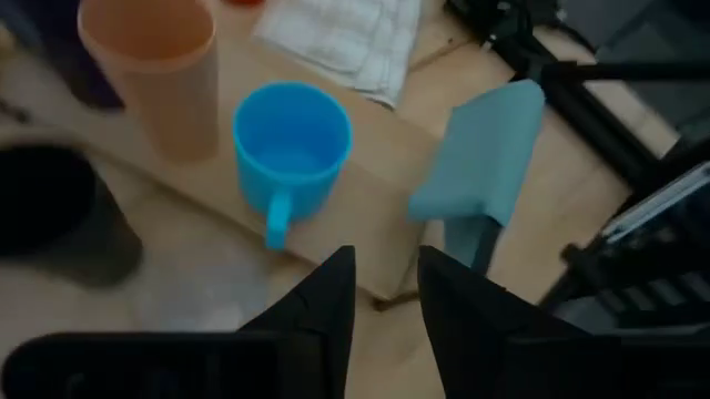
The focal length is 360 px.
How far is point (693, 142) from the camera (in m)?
0.46
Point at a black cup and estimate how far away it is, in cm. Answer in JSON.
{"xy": [68, 236], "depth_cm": 19.9}
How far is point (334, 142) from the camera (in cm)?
28.8
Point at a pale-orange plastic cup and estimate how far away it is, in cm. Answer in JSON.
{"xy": [146, 37], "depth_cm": 25.0}
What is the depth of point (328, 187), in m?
0.29
